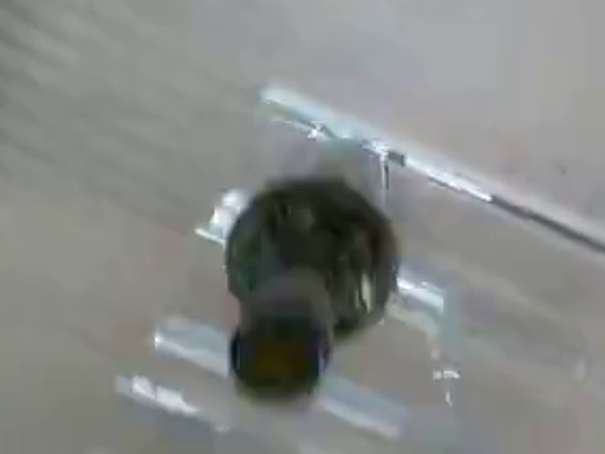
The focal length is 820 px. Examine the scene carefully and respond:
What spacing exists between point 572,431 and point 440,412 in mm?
99

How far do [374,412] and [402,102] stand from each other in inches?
8.66

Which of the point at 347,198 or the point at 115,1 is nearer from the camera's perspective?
the point at 347,198

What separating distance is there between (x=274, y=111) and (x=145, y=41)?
94mm

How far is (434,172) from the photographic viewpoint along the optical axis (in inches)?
21.99

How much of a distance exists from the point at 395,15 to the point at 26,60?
243 millimetres

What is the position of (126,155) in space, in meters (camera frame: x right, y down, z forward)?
(-0.116, -0.046, 0.573)

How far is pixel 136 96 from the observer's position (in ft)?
1.860

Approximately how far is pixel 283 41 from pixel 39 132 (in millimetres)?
173

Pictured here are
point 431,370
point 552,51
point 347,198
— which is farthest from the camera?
point 431,370

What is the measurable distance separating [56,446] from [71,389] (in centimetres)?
4.6

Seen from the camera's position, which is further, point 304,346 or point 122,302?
point 122,302

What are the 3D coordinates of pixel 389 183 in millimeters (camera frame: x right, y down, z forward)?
(60, -29, 562)

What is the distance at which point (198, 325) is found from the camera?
58.6 centimetres

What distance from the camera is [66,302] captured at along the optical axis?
591 mm

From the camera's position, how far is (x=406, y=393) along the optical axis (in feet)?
1.909

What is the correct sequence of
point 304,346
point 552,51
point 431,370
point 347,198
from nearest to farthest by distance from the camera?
1. point 304,346
2. point 347,198
3. point 552,51
4. point 431,370

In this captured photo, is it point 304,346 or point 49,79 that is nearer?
point 304,346

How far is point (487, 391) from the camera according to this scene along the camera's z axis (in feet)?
1.894

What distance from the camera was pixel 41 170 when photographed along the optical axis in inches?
22.79

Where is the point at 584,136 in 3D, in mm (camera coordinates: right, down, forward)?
(192, -61, 547)

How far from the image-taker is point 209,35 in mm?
558

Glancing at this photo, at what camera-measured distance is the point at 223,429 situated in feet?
1.955
